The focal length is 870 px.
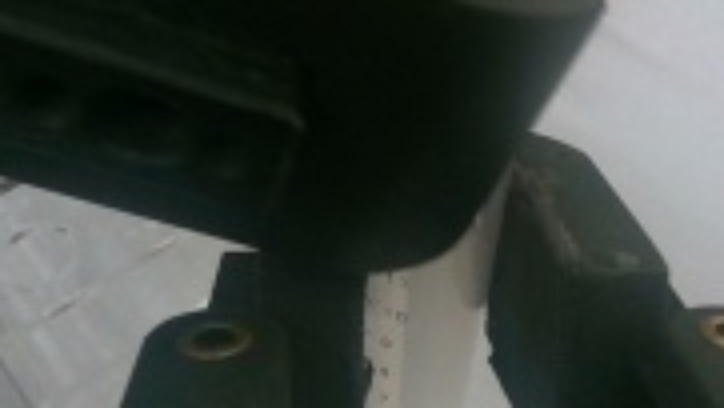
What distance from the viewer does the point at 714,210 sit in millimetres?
228

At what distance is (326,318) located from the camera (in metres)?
0.077

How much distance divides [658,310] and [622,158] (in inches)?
6.81

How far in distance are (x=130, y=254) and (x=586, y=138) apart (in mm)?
128

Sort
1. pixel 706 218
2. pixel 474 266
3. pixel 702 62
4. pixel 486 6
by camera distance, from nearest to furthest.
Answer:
pixel 486 6 → pixel 474 266 → pixel 706 218 → pixel 702 62

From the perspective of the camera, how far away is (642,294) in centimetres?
7.5

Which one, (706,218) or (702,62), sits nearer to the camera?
(706,218)

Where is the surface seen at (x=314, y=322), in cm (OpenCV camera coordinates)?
(-0.4, 1.0, 7.7)

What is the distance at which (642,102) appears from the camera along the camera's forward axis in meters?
0.256

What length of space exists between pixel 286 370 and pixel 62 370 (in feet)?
0.490

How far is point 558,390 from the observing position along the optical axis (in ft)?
0.255

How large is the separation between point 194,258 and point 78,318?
0.031 m

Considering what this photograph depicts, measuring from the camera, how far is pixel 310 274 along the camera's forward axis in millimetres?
77

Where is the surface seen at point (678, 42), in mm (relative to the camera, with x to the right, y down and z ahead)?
(99, -51, 273)

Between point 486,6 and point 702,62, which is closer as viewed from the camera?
point 486,6

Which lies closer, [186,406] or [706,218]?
[186,406]

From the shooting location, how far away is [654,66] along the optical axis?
26.6cm

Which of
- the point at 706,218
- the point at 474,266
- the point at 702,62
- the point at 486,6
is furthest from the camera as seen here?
the point at 702,62

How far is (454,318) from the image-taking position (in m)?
0.096

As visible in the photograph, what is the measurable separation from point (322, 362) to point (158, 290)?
5.69 inches

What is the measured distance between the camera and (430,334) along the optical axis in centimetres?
9.6

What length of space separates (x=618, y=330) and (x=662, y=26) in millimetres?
225

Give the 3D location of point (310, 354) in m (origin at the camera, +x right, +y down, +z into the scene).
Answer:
(-0.005, 0.013, 0.077)
